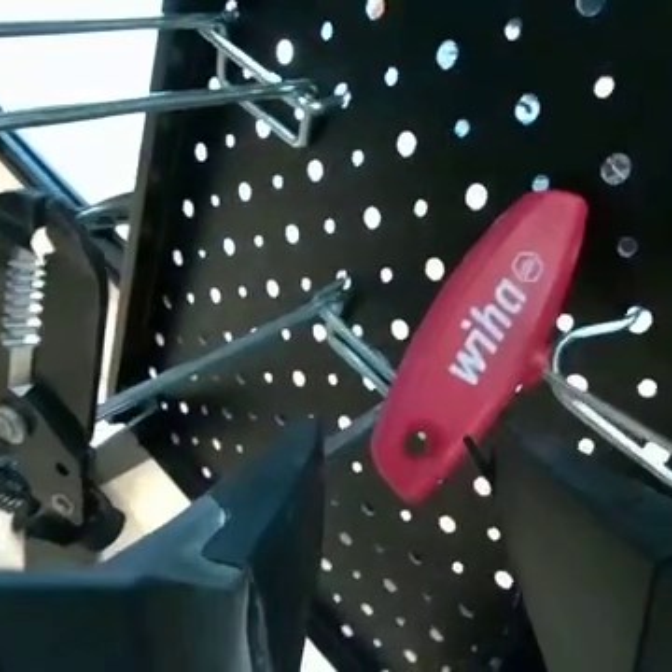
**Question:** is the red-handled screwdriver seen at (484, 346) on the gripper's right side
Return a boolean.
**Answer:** true

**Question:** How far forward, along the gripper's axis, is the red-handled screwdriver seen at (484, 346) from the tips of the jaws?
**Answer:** about 2.1 centimetres

